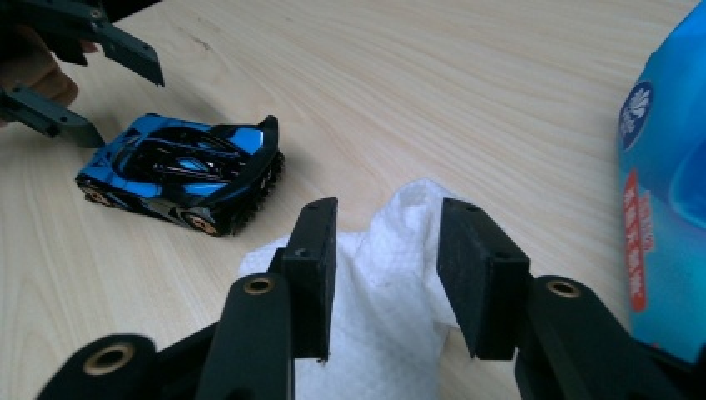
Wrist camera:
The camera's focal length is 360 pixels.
Estimate depth: the crumpled wipe located at 373,332. Answer in centimeters.

about 13.8 cm

please estimate depth for the point at 52,122
Answer in centimeters.

about 18.5 cm

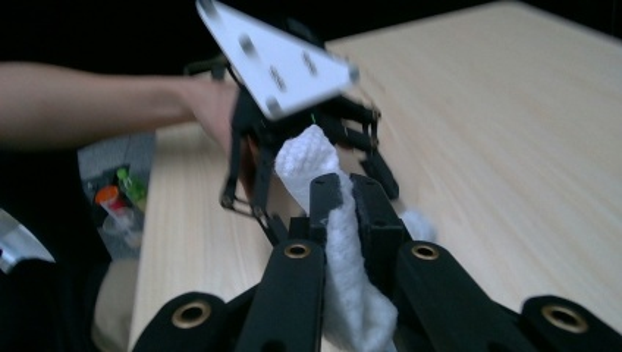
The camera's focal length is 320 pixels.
Estimate depth: the white wipe located at 345,292. Answer in centimeters.

about 7.2 cm

please estimate depth for the point at 62,311
Answer in centimeters.

about 31.7 cm

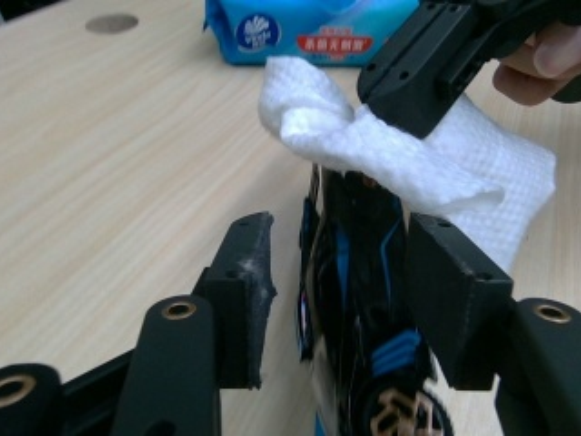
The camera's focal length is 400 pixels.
Estimate depth: the point at 135,231. Answer in centimeters.

about 21.4 cm

please estimate depth for the point at 511,227
Answer in centimeters.

about 13.6 cm

